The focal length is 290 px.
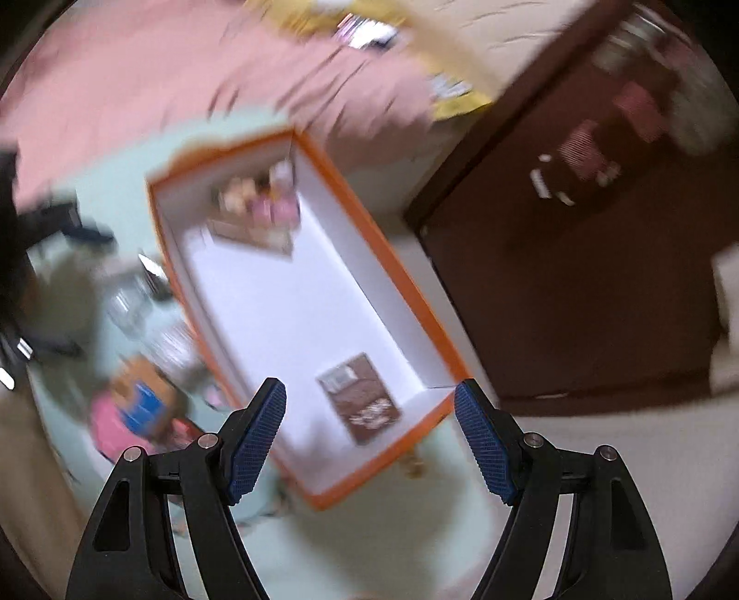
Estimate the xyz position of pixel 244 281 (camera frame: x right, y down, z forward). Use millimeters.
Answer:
(-100, -22, 214)

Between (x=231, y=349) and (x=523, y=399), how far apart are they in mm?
863

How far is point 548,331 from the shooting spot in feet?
2.021

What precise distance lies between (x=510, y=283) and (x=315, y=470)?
675 mm

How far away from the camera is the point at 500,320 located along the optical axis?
759mm

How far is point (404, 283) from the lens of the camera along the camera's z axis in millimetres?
195

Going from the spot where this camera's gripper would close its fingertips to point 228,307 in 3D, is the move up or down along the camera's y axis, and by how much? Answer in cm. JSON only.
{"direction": "up", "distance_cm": 3.8}

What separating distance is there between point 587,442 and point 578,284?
403 millimetres

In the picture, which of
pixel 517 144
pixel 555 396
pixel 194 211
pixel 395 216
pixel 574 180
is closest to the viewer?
pixel 194 211

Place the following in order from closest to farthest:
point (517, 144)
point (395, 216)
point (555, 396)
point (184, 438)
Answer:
point (184, 438)
point (517, 144)
point (555, 396)
point (395, 216)

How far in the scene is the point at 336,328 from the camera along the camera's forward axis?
0.752ft

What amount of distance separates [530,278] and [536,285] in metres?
0.023

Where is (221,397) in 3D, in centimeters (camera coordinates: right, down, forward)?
(-11.0, 6.7, 18.7)

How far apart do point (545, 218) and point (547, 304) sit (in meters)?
0.213

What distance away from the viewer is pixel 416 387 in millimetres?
233

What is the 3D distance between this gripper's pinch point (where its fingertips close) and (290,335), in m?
0.108

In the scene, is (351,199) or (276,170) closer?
(351,199)

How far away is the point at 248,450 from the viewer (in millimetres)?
74

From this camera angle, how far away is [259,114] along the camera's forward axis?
0.947ft

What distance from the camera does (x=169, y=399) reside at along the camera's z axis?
14.9 cm

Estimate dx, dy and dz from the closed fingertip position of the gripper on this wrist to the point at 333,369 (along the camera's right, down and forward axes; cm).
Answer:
(-2.6, 0.8, 7.5)

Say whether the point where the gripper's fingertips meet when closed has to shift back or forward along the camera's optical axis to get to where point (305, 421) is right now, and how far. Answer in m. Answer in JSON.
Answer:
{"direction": "forward", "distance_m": 0.071}

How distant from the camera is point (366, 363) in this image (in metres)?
0.202

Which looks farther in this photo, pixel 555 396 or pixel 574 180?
pixel 555 396

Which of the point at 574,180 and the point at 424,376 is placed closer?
the point at 424,376

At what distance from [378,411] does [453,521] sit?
155 mm

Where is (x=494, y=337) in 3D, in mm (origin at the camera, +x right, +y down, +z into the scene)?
(393, 87, 811)
